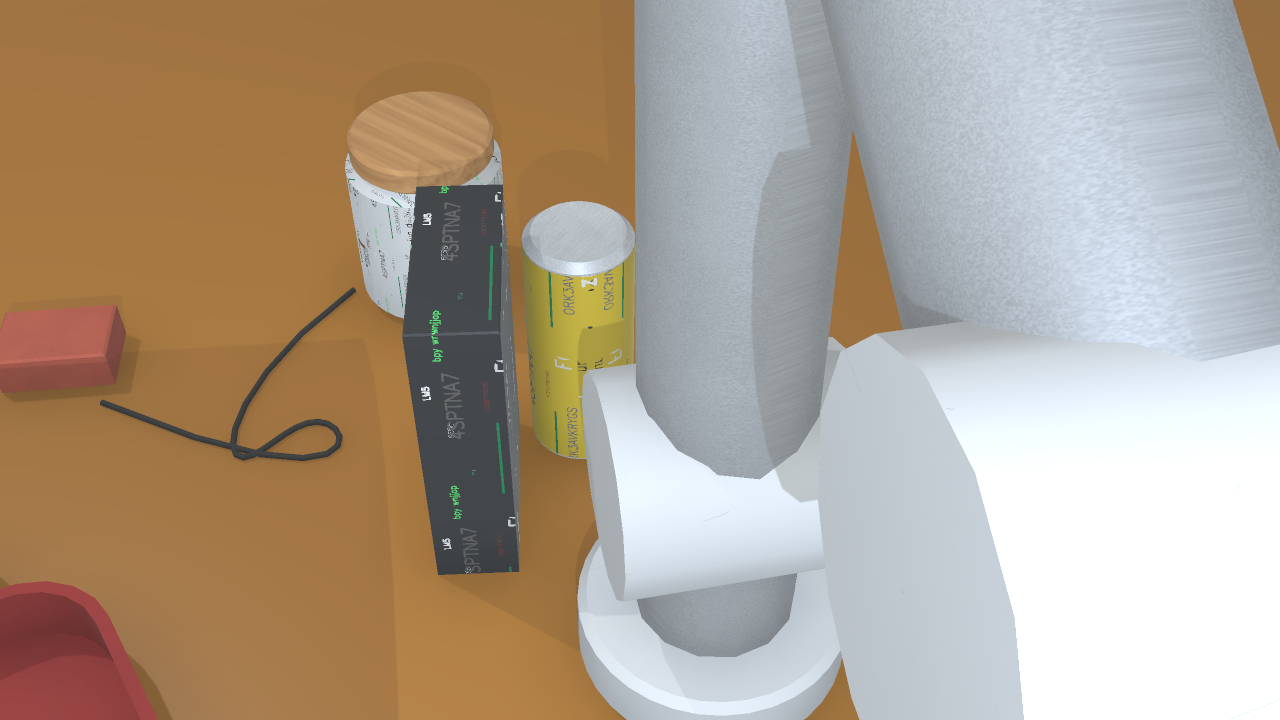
The camera sees the box at pixel x=464, y=376 at a depth of 55.7 centimetres.
Between the block at pixel x=60, y=348 and the can at pixel x=575, y=311, the more distant from the lens is the block.
Measured from the camera, the closer of pixel x=487, y=504 and pixel x=90, y=208 is pixel x=487, y=504.
From the viewpoint of this photo, pixel x=517, y=325 is 77.7 centimetres away.
From where the picture was taken, pixel x=743, y=478 is about 50.1 centimetres away.
Out of pixel x=1168, y=1 and pixel x=1099, y=568, closest to the camera is pixel x=1099, y=568.
In this image, the depth of pixel x=38, y=447 is roughly 70.6 centimetres.
